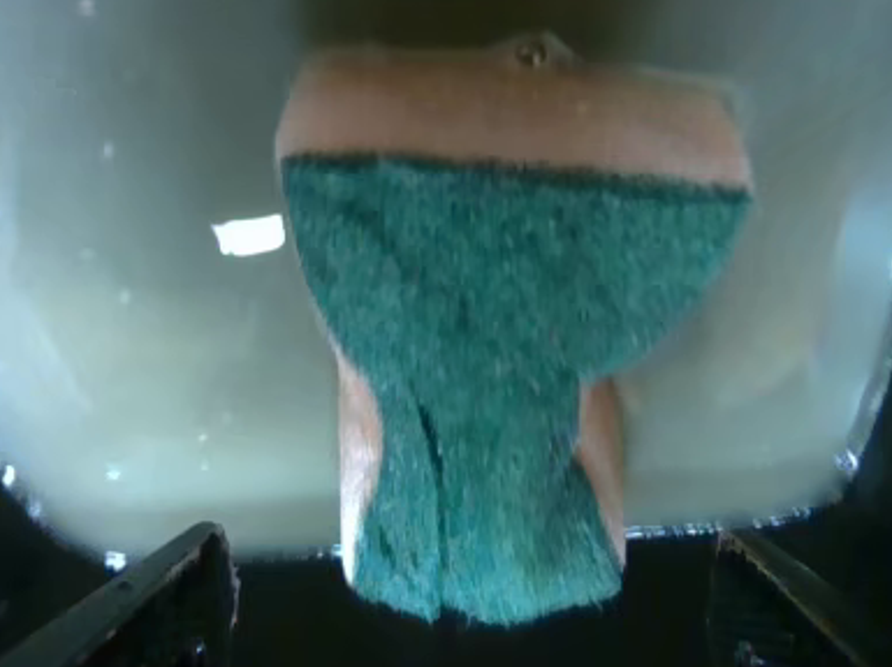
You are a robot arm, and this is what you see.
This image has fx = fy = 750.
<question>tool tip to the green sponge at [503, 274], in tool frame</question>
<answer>0 centimeters right, then 4 centimeters up, then 1 centimeter forward</answer>
